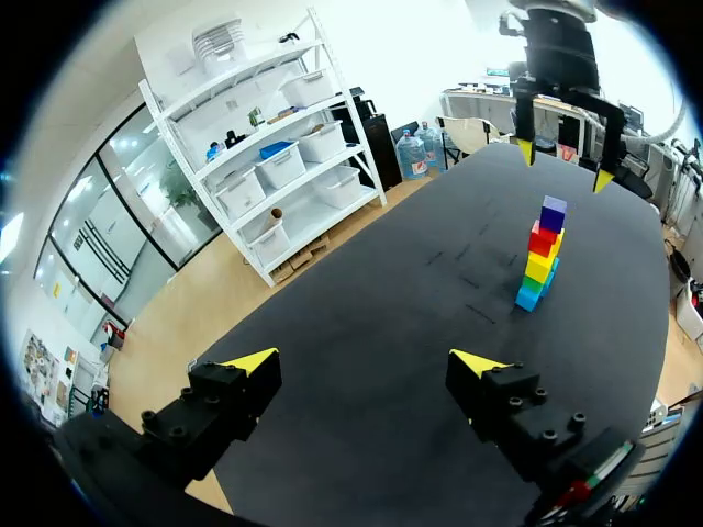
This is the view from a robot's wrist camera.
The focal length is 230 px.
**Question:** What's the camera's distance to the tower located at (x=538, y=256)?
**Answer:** Somewhere near 22.2 cm.

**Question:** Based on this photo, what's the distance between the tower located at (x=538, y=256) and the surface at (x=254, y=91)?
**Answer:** It's about 193.6 cm.

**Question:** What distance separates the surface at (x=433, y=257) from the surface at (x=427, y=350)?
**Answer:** Roughly 17.3 cm in a straight line.

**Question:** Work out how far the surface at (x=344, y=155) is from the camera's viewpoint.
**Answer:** Looks like 148.1 cm.

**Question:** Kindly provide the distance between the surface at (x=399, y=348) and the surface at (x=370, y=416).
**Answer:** Close to 10.2 cm.

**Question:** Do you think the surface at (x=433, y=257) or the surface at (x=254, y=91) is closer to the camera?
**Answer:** The surface at (x=433, y=257) is nearer.

